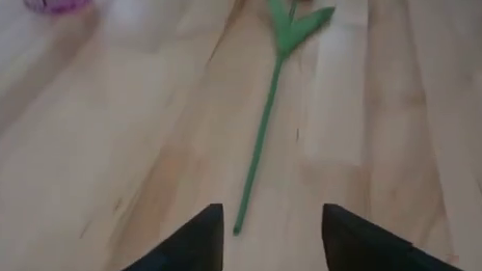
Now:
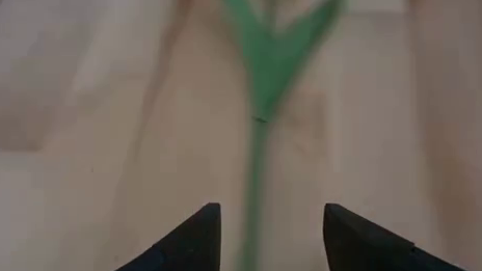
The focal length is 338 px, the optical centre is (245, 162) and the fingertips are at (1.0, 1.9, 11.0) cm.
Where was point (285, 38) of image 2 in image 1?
[300, 21]
